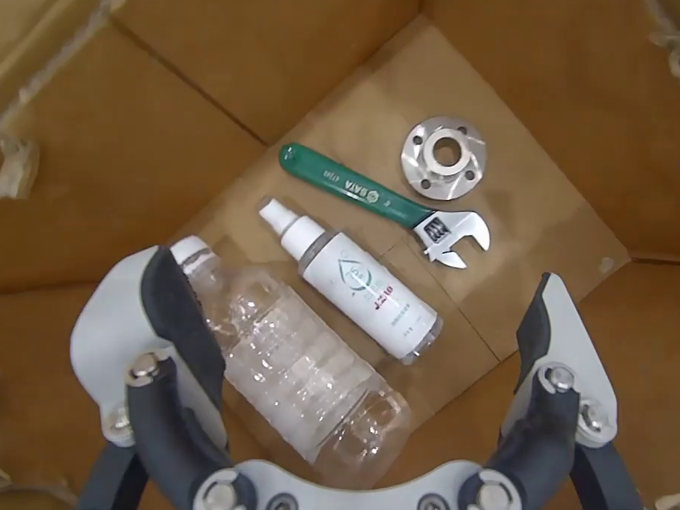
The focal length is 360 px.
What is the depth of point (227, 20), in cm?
15.2
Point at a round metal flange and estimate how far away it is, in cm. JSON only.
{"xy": [443, 155], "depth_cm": 24.6}
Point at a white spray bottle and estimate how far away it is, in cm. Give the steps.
Location: (387, 314)
Edge pixels: (266, 204), (427, 345)
Span in the image = sqrt((427 - 266)^2 + (345 - 204)^2) = 214 px
True span: about 14.3 cm
Distance = focal length * true span / span in the image = 360 * 14.3 / 214 = 24.1 cm
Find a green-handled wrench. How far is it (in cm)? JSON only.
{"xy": [375, 205], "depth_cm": 24.4}
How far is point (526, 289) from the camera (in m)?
0.246
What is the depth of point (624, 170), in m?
0.191
